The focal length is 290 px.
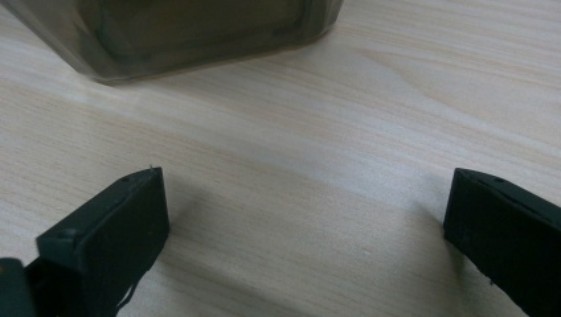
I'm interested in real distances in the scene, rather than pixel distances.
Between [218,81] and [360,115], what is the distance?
0.06 metres

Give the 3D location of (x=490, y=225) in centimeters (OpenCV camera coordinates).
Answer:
(5.2, 1.7, 7.0)

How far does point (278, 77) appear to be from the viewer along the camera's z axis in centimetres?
12.8

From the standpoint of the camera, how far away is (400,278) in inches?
3.58

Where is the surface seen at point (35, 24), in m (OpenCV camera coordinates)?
(-0.079, -0.043, 0.092)

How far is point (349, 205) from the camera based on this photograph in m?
0.10

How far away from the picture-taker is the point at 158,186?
0.246 feet

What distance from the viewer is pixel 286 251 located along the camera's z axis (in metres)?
0.10

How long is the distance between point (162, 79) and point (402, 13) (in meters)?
0.12

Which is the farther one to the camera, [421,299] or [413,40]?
[413,40]

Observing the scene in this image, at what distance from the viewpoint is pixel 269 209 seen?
0.331 feet

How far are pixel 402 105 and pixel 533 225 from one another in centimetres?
7.1

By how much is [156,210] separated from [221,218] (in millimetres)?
28

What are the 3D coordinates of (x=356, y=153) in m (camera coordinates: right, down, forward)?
(0.029, -0.002, 0.111)

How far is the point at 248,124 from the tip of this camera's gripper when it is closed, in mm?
30

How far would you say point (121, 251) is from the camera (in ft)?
0.20

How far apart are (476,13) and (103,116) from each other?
18.6 cm

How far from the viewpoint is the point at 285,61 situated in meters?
0.13

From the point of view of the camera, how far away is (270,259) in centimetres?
9.3

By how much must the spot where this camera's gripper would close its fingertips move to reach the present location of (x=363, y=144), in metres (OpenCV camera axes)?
(0.024, -0.012, 0.000)

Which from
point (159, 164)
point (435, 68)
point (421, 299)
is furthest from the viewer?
point (435, 68)

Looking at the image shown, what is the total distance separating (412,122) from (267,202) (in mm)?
68

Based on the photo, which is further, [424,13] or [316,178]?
[424,13]

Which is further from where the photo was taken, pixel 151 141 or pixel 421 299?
pixel 151 141

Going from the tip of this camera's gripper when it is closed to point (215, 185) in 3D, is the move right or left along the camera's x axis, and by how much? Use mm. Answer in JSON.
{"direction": "left", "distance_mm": 32}

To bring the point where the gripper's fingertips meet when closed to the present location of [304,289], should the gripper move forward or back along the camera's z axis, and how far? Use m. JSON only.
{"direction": "back", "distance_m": 0.023}

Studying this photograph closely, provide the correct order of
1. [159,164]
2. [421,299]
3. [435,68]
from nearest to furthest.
[421,299] → [159,164] → [435,68]
